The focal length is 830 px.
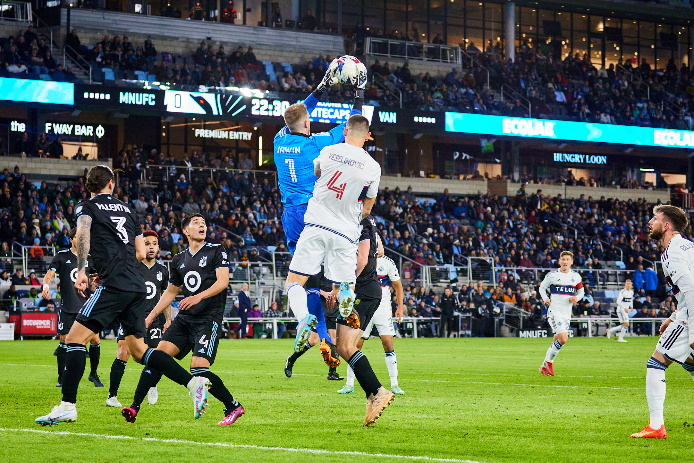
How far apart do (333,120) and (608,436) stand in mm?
32939

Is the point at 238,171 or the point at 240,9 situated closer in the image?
the point at 238,171

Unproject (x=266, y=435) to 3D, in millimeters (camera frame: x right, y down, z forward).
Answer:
(-748, 1895, 7695)

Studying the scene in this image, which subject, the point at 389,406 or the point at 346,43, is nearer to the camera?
the point at 389,406

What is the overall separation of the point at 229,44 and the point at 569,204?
2102 cm

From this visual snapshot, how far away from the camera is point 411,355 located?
21031 mm

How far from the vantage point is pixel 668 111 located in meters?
53.7

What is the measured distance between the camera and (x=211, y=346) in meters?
8.68

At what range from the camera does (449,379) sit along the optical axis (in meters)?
14.3

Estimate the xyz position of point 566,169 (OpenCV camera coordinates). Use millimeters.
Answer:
(14695, -4177, 55625)

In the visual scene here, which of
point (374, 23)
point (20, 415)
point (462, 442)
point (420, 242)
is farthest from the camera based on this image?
point (374, 23)

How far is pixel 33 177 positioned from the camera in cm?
3672

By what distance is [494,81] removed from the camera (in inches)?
1992

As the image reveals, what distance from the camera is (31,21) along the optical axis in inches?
1624

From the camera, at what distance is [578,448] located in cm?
716

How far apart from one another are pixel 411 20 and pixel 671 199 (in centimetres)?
2077

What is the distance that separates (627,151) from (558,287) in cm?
3882

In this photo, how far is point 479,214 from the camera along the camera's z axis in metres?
42.6

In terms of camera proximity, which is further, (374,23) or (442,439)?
(374,23)

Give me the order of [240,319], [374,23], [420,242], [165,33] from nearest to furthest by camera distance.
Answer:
[240,319] → [420,242] → [165,33] → [374,23]

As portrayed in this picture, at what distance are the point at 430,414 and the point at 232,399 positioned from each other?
2.38 meters

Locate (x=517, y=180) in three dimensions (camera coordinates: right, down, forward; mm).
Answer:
(10307, -3093, 50125)

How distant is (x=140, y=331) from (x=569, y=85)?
48.7 metres
